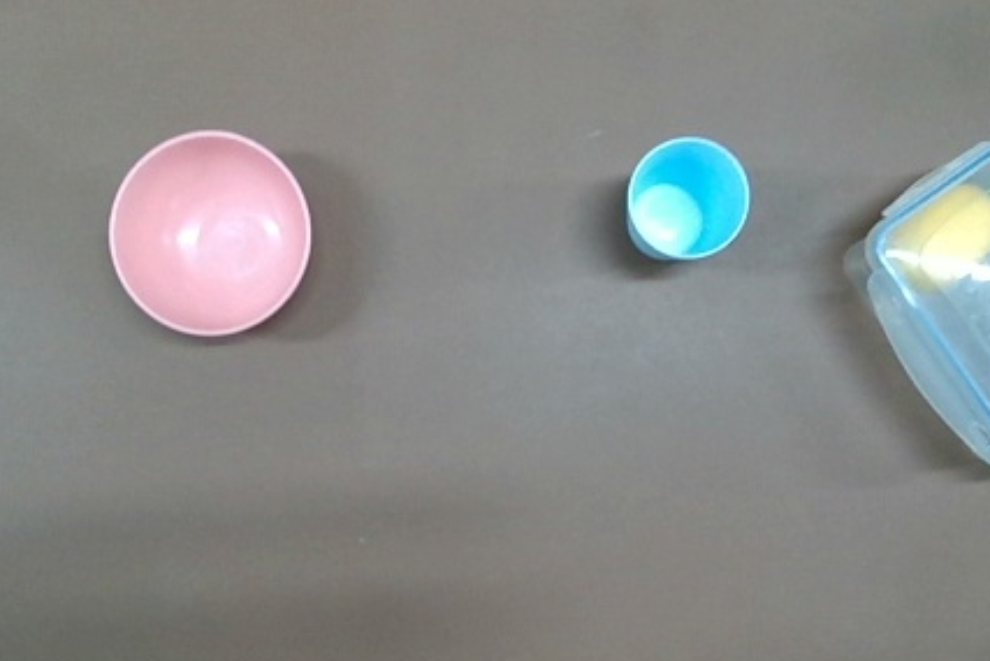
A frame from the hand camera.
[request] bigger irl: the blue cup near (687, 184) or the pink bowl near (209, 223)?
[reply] The pink bowl.
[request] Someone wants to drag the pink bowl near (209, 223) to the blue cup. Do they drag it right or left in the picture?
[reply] Right.
